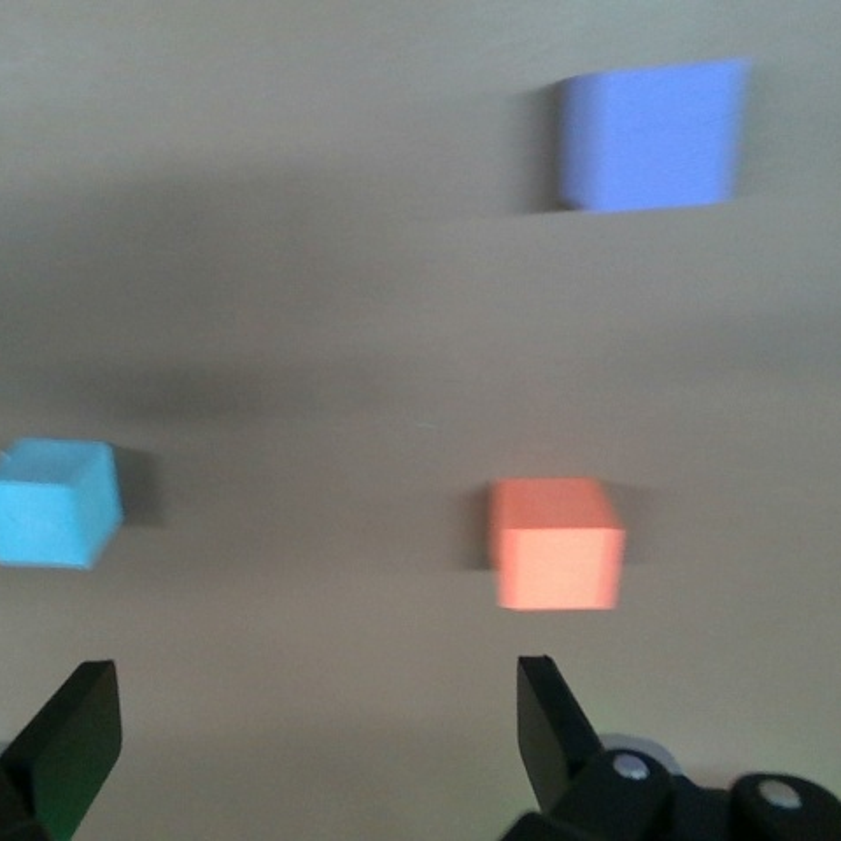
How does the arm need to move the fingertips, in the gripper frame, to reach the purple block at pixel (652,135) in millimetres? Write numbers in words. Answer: one hundred forty-two millimetres right, then one hundred seventy-two millimetres up, then one hundred fifty-eight millimetres forward
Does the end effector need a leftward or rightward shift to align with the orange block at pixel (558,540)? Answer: right
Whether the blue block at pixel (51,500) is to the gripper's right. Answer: no
